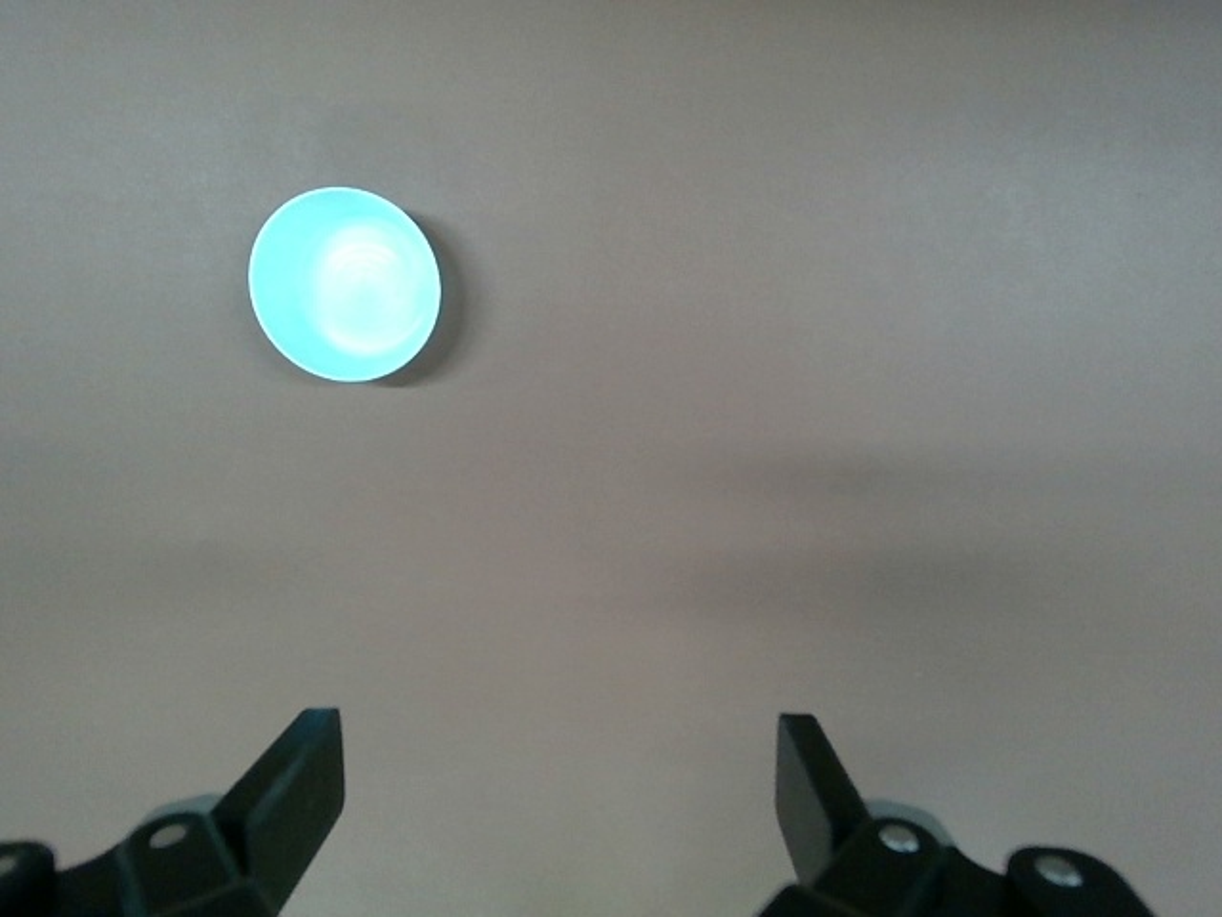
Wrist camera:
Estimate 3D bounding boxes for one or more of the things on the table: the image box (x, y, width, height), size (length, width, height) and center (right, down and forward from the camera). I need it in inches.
1. light blue bowl: [248, 187, 193, 195]; [4.7, 4.5, 1.3]; [-6.8, -4.4, 19.2] in

